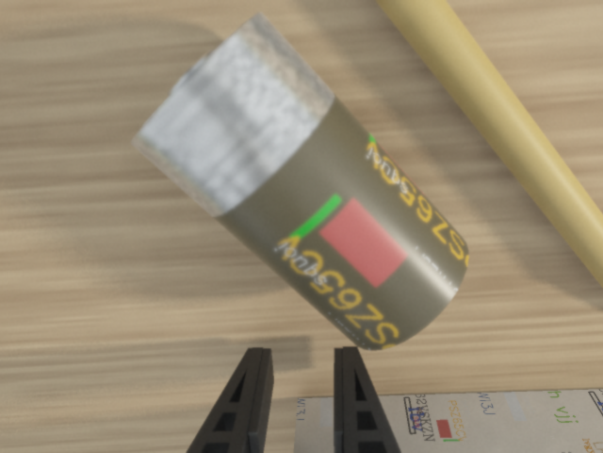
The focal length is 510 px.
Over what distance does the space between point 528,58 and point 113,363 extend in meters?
0.131

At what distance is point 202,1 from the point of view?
103mm

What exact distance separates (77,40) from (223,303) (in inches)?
2.73

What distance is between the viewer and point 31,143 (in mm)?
119

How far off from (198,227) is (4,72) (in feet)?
0.170

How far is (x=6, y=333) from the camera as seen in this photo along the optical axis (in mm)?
144

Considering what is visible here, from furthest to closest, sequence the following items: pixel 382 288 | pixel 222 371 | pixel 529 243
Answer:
pixel 222 371
pixel 529 243
pixel 382 288

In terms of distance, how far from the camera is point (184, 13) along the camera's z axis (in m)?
0.104

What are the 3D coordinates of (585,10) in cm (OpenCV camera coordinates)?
(5.7, -4.3, 9.9)

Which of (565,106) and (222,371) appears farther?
(222,371)

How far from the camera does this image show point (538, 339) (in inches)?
5.34

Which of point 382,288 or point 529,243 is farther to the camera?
point 529,243

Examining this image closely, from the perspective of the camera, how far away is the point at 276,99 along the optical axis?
0.269 feet

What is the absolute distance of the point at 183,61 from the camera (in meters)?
0.109

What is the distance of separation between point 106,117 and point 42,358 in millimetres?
74

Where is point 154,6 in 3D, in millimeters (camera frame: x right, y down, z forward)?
(-29, -44, 104)

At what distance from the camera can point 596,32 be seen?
0.101 m
